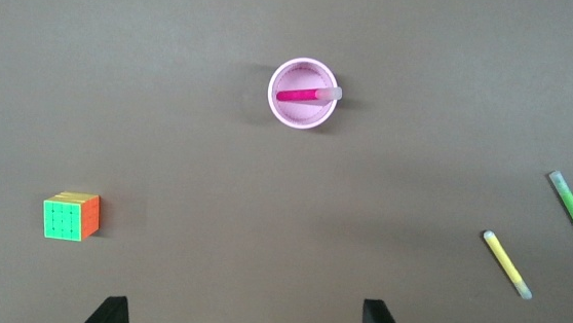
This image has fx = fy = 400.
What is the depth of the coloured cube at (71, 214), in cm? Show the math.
Real span ≈ 7.6 cm
Endpoints: (71, 192), (71, 240)
Span in pixels = 240 - 192 = 48 px
Distance from the camera = focal length · real span / span in pixels = 400 · 7.6 / 48 = 63.3 cm
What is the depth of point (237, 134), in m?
0.629
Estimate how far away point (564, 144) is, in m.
0.600
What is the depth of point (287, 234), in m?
0.654
